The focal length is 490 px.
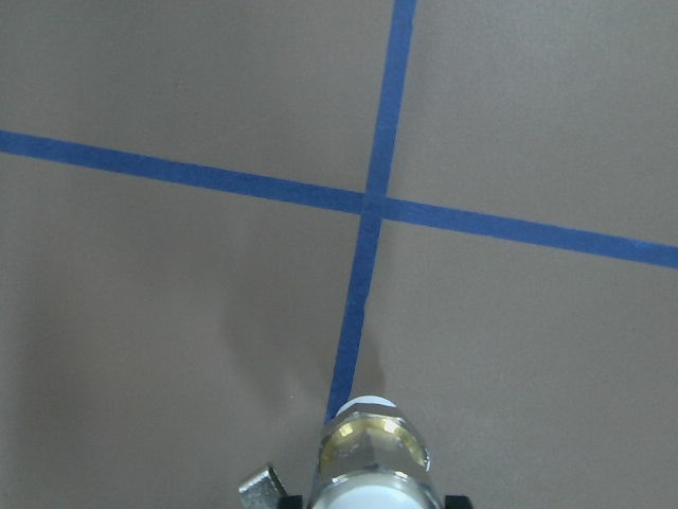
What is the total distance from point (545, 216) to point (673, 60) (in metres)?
0.09

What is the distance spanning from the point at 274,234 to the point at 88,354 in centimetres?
10.7

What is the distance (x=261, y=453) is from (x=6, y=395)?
12.6 cm

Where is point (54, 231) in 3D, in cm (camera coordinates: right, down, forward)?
(-13.3, -1.2, 23.0)

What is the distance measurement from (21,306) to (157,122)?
0.11m

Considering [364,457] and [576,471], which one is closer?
[364,457]

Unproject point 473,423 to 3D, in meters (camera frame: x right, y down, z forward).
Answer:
(0.064, 0.080, 0.235)

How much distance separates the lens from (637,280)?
228mm

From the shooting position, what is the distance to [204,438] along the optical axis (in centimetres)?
23.7

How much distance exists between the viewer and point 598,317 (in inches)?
9.04

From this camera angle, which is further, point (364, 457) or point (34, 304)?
point (34, 304)

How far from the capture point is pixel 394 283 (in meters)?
0.23

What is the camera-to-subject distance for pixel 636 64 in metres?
0.22

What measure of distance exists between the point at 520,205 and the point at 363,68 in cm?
9.5

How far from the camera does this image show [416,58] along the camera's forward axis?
0.22 meters

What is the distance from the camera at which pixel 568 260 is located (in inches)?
8.96

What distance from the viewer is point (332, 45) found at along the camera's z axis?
22.1cm

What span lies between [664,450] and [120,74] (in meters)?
0.31

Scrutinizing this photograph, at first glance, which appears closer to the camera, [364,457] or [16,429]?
[364,457]

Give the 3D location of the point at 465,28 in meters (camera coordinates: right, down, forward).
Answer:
(0.057, -0.102, 0.220)

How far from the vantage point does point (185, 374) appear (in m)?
0.23
